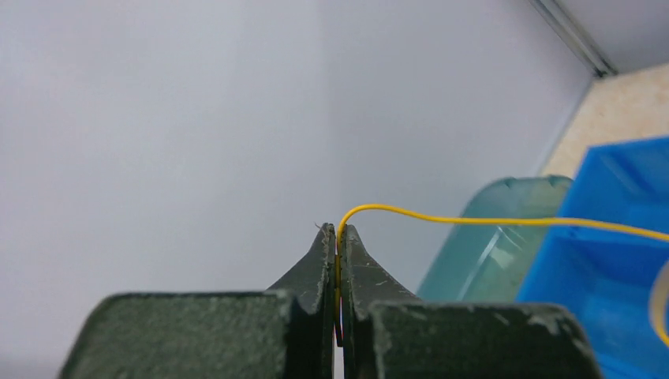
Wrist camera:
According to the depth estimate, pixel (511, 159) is 29.7 in from the camera.
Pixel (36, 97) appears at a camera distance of 20.0 in.
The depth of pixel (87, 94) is 20.7 in.
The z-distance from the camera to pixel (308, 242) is 24.8 in.
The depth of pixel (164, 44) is 21.9 in.
